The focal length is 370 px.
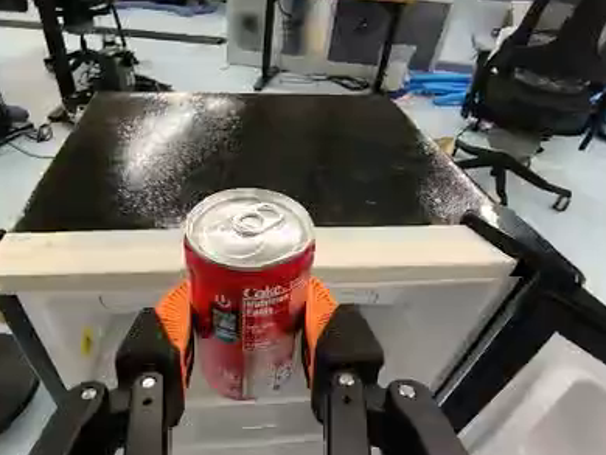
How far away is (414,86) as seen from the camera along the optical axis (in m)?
3.07

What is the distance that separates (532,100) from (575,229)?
647mm

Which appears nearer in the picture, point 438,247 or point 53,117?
point 438,247

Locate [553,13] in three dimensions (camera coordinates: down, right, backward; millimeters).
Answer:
(-857, 989, -1639)

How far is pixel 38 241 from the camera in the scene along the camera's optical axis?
0.27 metres

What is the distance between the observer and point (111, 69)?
1.99m

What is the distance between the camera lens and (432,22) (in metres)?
2.98

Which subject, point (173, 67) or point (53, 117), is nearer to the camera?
point (53, 117)

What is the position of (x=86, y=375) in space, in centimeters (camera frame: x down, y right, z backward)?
(15.8, -23.1, -36.4)

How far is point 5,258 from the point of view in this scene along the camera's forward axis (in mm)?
254

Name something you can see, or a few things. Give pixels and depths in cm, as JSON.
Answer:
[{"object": "fridge", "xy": [76, 255], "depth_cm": 26.8}, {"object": "can", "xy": [249, 243], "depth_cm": 15.1}]

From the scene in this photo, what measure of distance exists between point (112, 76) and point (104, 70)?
0.06 m

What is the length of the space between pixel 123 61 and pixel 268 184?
2100 millimetres

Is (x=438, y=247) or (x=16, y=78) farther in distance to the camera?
(x=16, y=78)

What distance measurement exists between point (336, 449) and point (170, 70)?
335.2 centimetres

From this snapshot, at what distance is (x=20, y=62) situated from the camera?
9.342ft

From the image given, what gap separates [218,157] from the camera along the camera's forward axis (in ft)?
1.37

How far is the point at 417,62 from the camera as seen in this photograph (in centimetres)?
316.4
